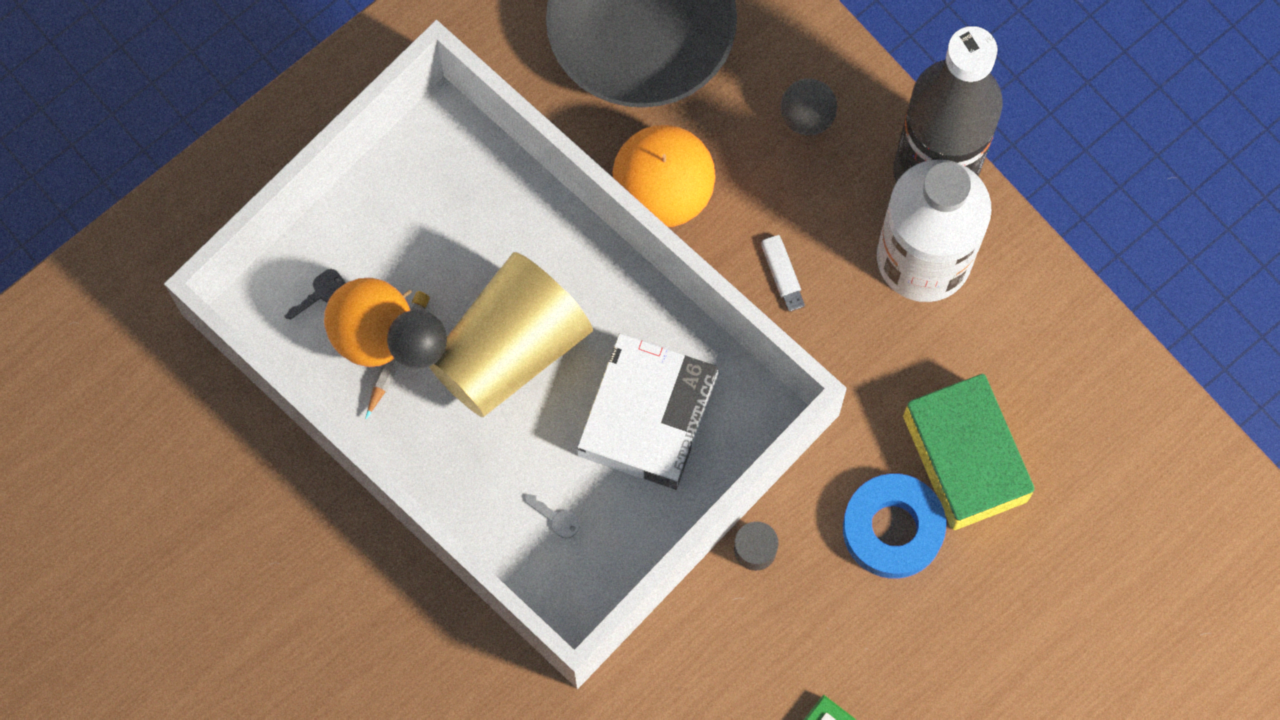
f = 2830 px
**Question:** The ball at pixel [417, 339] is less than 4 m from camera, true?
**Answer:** Yes.

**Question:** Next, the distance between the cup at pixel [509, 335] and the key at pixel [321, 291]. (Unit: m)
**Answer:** 0.16

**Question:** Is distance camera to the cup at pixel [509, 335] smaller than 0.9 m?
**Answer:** No.

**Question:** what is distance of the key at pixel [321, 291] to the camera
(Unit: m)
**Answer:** 1.96

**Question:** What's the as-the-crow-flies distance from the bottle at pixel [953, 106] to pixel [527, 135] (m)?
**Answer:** 0.31

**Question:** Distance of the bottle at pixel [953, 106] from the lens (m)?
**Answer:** 1.82

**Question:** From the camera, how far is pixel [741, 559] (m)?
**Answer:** 1.90

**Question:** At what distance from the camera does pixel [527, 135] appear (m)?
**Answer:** 1.95

